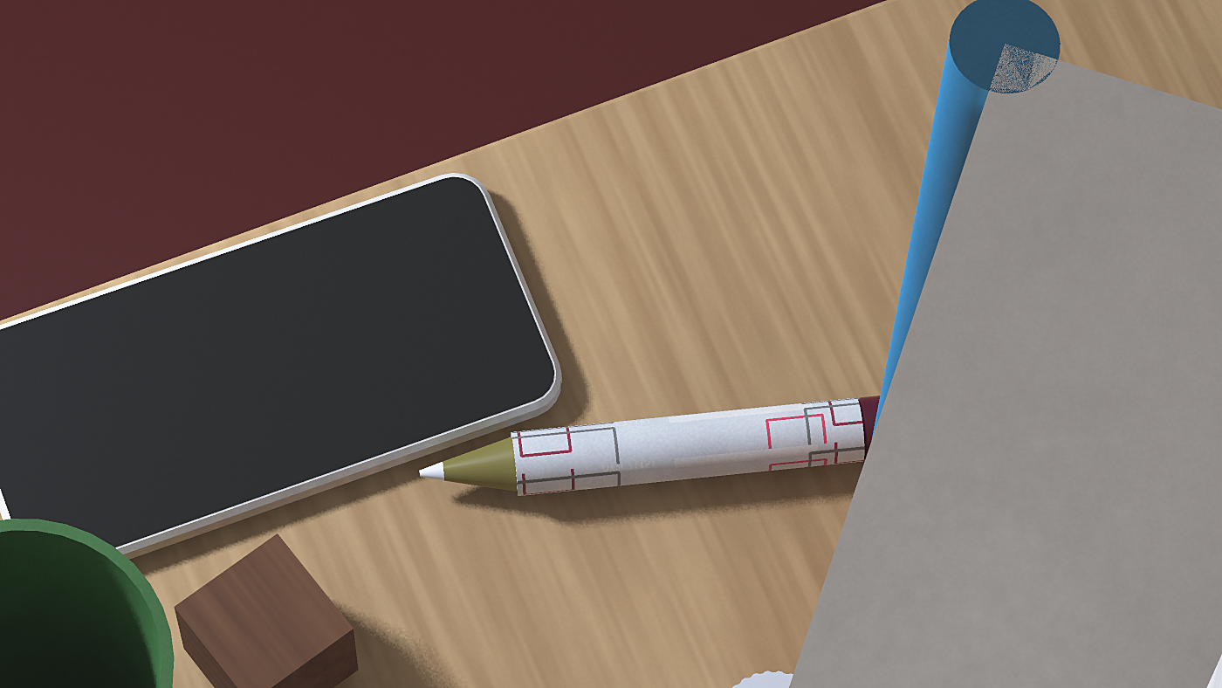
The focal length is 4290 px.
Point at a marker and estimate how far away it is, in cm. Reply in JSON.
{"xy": [669, 448], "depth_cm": 114.5}
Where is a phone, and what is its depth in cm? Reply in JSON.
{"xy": [271, 369], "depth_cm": 116.1}
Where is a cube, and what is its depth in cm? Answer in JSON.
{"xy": [267, 626], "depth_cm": 110.6}
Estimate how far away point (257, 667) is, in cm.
110.2
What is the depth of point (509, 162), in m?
1.196
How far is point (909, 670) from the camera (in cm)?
64.0
